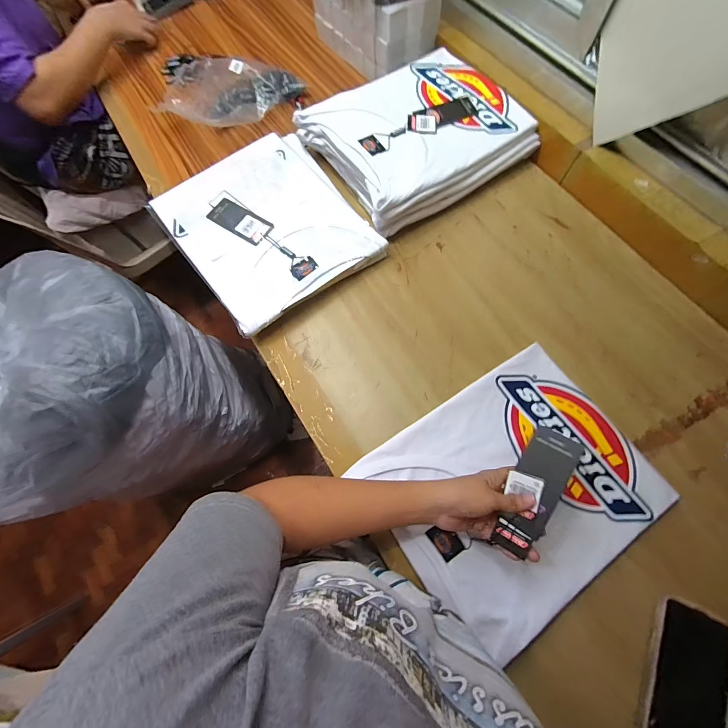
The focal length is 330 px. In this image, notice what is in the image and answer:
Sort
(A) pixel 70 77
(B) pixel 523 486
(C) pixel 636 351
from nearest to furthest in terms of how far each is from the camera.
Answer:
(B) pixel 523 486 < (C) pixel 636 351 < (A) pixel 70 77

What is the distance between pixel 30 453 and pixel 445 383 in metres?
0.676

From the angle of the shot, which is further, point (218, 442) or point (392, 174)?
point (218, 442)

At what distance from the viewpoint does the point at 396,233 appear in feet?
1.881

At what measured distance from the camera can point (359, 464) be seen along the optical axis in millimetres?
426

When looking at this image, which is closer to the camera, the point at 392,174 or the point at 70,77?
the point at 392,174

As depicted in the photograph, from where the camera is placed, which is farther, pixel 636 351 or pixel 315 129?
pixel 315 129

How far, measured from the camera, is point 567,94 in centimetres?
57.0

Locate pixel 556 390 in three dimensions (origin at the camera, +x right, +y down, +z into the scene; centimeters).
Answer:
(27.0, 3.8, 46.8)

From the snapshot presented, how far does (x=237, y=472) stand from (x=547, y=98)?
4.646 feet

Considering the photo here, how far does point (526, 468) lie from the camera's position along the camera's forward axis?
362 mm

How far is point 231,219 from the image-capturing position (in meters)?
0.557

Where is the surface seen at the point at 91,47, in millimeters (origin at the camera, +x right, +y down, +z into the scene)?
(-565, -657, 693)

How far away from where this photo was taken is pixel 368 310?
53.1cm

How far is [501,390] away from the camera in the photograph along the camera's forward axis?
1.536ft

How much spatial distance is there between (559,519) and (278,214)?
607 mm

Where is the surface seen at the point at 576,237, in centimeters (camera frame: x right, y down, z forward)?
(35.8, -21.3, 56.2)

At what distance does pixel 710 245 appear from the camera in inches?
19.56

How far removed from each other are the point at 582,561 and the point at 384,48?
0.901m

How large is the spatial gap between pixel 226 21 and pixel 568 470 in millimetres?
1206

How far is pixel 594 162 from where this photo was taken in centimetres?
54.2

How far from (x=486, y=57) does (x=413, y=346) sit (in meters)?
0.593

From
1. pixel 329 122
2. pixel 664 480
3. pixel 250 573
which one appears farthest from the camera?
pixel 329 122
